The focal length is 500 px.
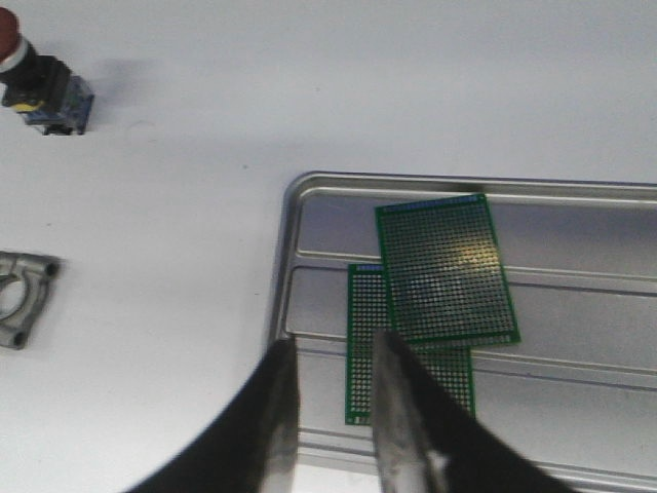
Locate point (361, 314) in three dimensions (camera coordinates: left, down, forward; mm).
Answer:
(-19, 41, 260)

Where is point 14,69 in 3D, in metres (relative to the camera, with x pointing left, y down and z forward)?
(0.173, -0.092, 0.284)

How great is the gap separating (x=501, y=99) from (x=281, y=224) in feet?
0.495

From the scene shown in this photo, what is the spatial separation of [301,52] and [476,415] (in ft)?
0.805

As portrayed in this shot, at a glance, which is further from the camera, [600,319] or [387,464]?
[600,319]

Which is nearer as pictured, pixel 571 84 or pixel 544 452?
pixel 544 452

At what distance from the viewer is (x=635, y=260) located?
25.3cm

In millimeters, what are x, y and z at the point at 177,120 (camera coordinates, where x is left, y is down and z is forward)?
(97, -74, 330)

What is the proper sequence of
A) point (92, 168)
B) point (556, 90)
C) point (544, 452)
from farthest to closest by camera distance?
1. point (92, 168)
2. point (556, 90)
3. point (544, 452)

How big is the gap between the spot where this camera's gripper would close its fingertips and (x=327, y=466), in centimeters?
14.3

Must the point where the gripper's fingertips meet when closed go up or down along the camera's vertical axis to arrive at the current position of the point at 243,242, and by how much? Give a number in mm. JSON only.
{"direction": "up", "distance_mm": 27}

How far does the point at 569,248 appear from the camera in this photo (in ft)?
0.854

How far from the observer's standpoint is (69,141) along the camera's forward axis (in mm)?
335

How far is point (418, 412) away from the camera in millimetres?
80

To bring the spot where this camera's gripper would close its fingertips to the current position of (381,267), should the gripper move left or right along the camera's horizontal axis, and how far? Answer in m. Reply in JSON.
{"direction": "right", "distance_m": 0.027}

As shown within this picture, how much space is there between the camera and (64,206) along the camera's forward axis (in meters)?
0.316

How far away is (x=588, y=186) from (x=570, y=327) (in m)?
0.076

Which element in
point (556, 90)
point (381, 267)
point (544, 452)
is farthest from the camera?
point (556, 90)

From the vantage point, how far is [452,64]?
0.319 meters

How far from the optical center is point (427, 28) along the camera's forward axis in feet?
1.091

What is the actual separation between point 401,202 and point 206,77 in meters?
0.162

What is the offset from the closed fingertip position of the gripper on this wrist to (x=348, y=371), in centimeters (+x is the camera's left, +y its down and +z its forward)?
(-0.8, 3.5, 13.3)

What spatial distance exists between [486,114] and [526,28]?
7.0 centimetres

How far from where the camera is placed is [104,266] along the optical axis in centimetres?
29.6

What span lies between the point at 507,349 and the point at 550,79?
0.166 m

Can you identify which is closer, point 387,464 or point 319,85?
point 387,464

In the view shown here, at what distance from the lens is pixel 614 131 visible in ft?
0.935
